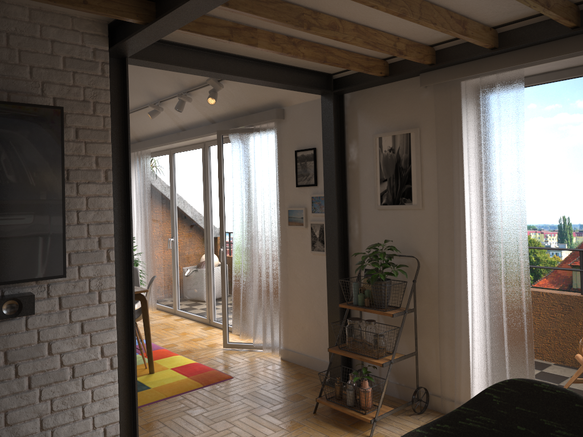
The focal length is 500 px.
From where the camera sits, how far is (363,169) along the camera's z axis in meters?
4.00

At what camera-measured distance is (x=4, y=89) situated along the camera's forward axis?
93.6 inches

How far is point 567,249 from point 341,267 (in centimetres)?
165

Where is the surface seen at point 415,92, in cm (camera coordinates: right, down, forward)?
(89, -75, 362)

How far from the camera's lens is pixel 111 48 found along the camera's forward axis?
2.73 metres

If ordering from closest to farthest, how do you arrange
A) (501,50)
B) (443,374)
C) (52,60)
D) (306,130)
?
(52,60), (501,50), (443,374), (306,130)

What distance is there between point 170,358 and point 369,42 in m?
3.51

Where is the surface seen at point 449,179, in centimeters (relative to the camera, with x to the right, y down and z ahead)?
(107, -12, 340)

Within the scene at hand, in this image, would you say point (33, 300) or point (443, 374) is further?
point (443, 374)

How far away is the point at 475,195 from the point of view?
10.6 ft

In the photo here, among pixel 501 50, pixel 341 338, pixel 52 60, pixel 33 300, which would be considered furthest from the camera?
pixel 341 338

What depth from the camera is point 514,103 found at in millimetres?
3068

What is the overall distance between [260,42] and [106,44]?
0.84m

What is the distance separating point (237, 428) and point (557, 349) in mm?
2109

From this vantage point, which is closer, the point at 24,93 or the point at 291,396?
the point at 24,93

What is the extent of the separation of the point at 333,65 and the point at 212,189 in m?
3.19

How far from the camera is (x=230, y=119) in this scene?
521 cm

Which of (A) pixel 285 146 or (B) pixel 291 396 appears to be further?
(A) pixel 285 146

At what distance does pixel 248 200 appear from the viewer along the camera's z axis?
502cm

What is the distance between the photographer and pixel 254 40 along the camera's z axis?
2.85 m

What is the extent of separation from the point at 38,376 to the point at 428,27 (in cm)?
262

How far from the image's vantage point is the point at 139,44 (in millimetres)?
2651

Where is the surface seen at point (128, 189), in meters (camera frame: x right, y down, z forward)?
(-0.94, -0.04, 2.89)
